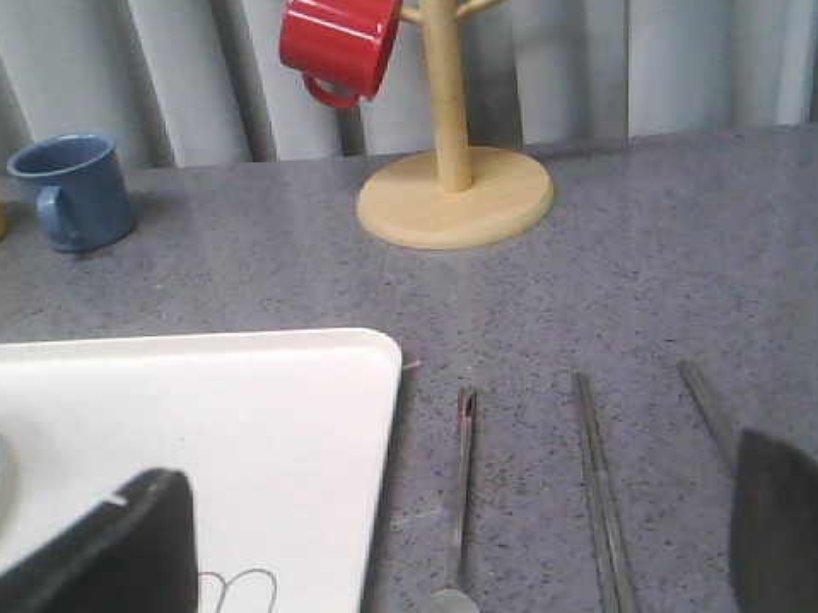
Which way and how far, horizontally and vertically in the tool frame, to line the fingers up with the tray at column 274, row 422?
left 9.9 cm and down 14.9 cm
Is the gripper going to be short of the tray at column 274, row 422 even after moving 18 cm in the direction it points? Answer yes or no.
yes
